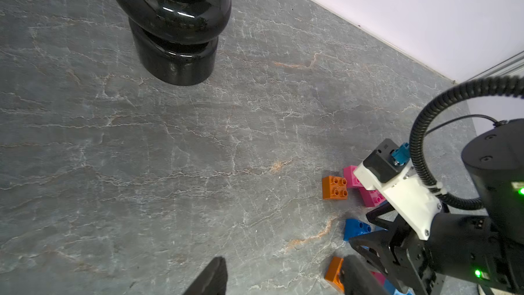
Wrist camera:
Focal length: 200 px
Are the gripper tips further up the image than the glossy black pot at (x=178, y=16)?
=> No.
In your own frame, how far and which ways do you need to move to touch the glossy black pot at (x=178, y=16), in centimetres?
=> 9.2 centimeters left; 11.3 centimeters up; 14.7 centimeters forward.
